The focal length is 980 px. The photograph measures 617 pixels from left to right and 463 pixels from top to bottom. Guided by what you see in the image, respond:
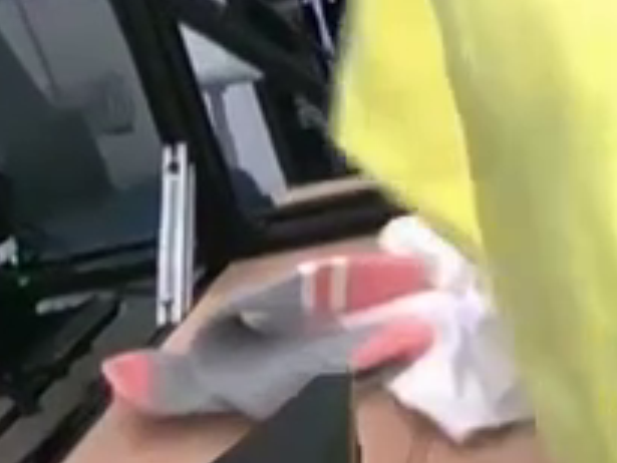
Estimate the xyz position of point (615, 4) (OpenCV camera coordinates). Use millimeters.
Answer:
(44, -32, 136)

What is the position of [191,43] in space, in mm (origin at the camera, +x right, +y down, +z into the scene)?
(-90, -150, 795)

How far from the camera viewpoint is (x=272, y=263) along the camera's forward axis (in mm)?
806

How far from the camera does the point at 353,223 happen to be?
2.623 feet

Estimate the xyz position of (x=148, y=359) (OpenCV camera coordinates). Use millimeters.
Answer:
(-93, 77, 599)

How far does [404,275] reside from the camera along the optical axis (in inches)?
23.23

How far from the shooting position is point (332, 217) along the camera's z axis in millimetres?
819

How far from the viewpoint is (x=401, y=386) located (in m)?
0.504

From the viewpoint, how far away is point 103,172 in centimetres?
284.6

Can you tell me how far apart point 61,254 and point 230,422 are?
43.4cm

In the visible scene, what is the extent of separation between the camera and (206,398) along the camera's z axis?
560 mm

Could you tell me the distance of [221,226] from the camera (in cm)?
83.2

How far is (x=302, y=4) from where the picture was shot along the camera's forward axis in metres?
3.672
